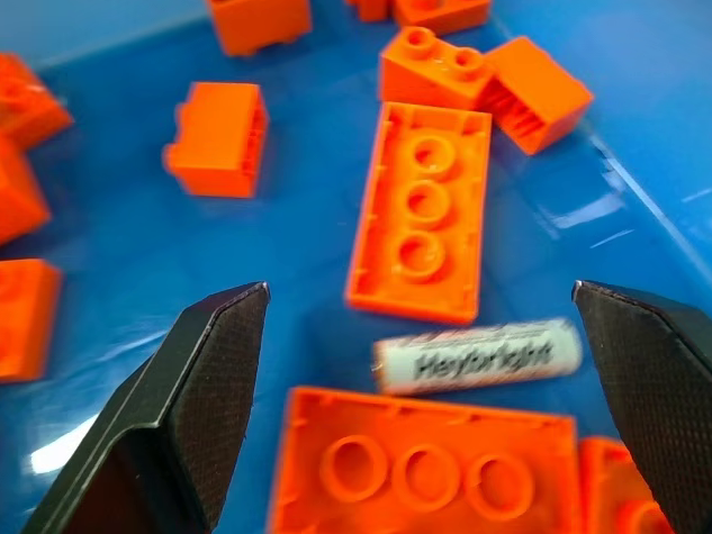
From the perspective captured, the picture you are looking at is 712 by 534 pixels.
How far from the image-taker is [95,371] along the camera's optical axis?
4.43 inches

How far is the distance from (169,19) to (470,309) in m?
0.151

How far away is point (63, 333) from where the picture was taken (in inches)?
4.57

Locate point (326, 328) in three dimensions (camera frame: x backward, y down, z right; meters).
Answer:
(-0.117, 0.016, -0.008)

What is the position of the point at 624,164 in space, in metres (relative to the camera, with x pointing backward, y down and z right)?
(-0.142, -0.033, 0.086)

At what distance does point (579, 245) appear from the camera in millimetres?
130

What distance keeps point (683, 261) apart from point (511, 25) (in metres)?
0.104

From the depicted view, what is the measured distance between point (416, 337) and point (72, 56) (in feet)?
0.508

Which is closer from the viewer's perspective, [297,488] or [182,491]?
[182,491]

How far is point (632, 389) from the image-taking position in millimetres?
80

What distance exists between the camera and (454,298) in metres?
0.113

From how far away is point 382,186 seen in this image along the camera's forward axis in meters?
0.126

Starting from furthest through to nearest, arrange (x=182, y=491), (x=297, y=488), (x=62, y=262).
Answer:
(x=62, y=262) > (x=297, y=488) > (x=182, y=491)

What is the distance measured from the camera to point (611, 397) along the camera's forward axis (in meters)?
0.086

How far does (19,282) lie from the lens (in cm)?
11.1

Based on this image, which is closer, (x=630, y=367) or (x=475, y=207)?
(x=630, y=367)

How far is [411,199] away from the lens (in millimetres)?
124

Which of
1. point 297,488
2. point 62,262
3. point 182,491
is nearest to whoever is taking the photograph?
point 182,491

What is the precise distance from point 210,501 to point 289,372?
0.047 meters

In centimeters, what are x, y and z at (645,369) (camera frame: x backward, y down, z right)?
(-7.6, 1.8, 5.0)

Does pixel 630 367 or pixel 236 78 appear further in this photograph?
pixel 236 78

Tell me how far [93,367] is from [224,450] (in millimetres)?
61

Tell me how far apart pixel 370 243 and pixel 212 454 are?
6.7cm
